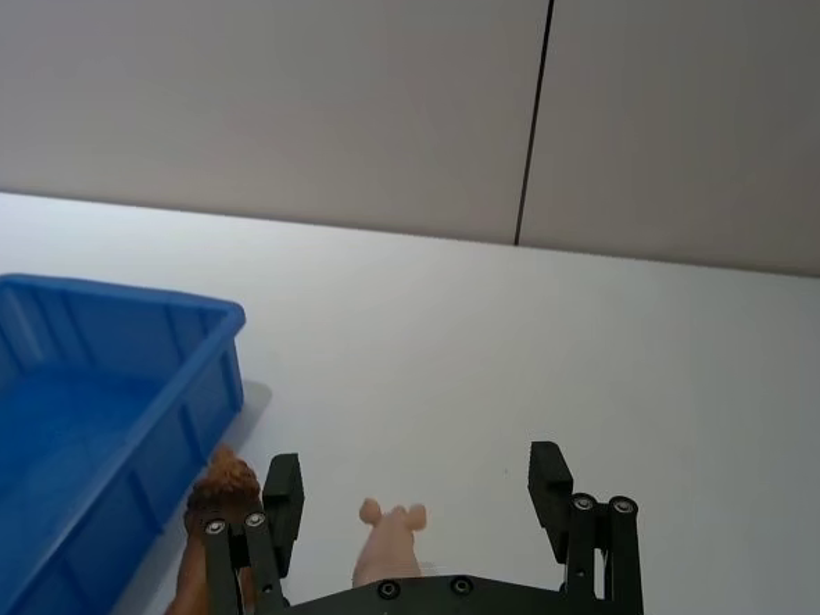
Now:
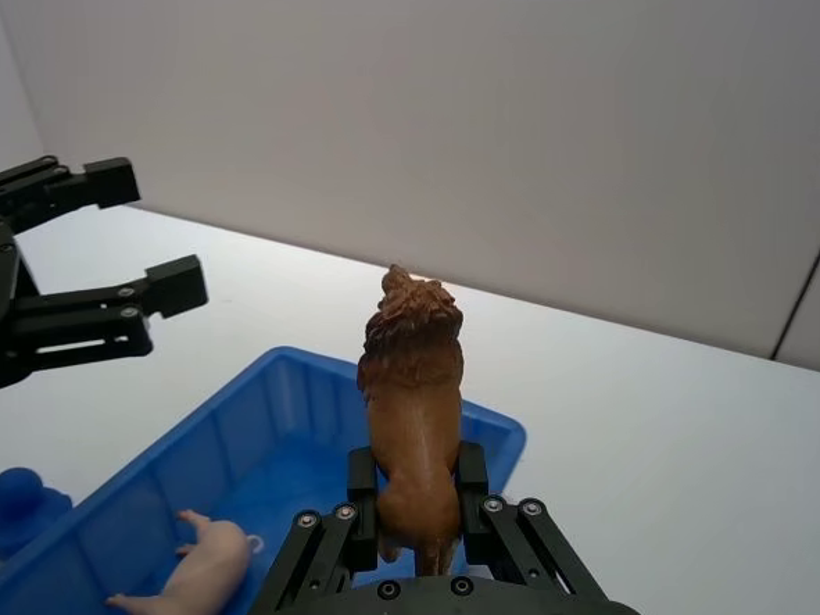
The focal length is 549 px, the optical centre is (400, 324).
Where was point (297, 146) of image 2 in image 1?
[43, 88]
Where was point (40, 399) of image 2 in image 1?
out of view
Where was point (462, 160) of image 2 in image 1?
[213, 88]
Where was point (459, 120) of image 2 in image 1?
[200, 46]
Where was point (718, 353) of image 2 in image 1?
[468, 245]
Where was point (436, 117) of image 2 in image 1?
[177, 45]
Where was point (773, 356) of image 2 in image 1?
[515, 241]
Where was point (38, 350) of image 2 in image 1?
out of view
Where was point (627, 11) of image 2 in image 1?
out of view
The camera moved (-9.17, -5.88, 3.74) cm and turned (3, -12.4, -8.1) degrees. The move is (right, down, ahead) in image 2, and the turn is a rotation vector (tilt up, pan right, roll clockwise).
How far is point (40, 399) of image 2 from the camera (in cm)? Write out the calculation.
Same point in image 1: out of view, so can't triangulate
Estimated depth ≈ 43.7 cm
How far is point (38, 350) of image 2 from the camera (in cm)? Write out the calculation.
Same point in image 1: out of view, so can't triangulate
Estimated depth ≈ 18.1 cm
